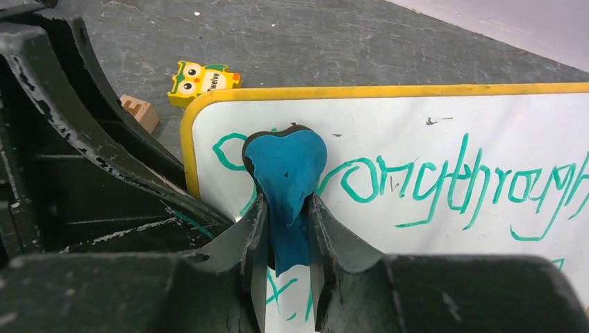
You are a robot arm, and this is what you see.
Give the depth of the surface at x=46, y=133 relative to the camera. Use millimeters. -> 98
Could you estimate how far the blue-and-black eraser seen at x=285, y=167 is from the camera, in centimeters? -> 13.1
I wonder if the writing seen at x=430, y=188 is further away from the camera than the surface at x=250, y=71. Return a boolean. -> false
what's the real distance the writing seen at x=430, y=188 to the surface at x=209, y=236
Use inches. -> 4.9
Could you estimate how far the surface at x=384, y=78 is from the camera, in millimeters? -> 371
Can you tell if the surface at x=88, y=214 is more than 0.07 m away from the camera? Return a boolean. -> true
